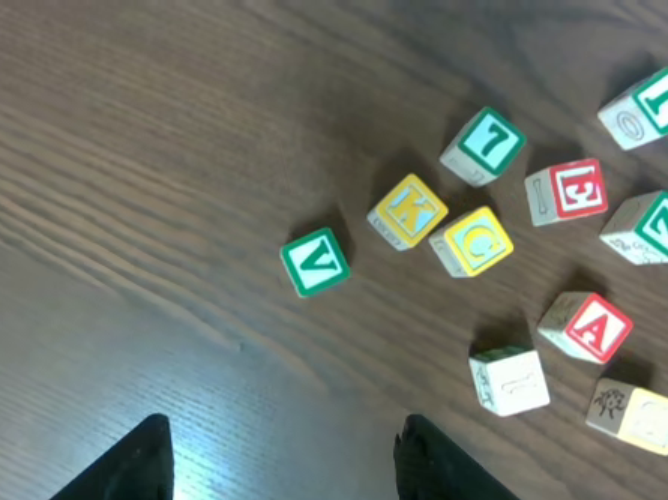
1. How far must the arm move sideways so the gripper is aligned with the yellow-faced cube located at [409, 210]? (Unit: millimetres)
right by 70 mm
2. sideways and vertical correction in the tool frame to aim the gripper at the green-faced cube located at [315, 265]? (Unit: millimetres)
right by 19 mm, down by 42 mm
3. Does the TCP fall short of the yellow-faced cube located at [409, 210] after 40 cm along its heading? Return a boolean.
false
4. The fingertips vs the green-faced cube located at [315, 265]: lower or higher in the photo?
lower
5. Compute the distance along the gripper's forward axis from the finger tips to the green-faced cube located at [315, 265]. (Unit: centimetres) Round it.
approx. 17 cm
